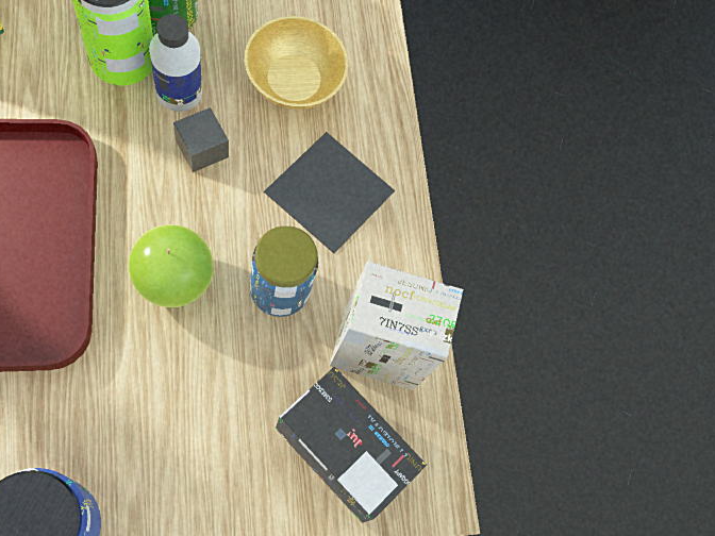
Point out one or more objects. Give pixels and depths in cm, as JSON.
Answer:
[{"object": "bowl", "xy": [296, 62], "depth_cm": 98.3}, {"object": "bottle", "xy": [176, 64], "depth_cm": 86.3}, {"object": "tile", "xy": [329, 191], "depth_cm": 93.9}, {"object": "jar", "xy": [283, 270], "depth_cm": 79.0}]

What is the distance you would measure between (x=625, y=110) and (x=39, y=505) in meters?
1.734

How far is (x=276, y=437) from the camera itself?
0.848m

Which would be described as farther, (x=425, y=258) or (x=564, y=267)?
(x=564, y=267)

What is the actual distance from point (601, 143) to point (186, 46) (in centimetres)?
138.8

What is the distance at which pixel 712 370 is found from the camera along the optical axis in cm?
187.9

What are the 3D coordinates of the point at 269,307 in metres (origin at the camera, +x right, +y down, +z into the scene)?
(-0.087, 0.040, 0.858)

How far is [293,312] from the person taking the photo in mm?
877

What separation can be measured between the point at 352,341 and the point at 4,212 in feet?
1.278

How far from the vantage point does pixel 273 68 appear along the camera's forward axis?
3.203ft

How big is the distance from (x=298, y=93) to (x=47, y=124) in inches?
10.64

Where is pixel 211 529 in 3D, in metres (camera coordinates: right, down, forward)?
(-0.138, 0.246, 0.812)

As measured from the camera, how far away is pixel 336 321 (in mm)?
895

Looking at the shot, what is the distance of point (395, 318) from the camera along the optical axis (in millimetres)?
748

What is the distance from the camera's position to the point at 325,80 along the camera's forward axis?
3.204ft

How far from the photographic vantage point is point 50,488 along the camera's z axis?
0.702m
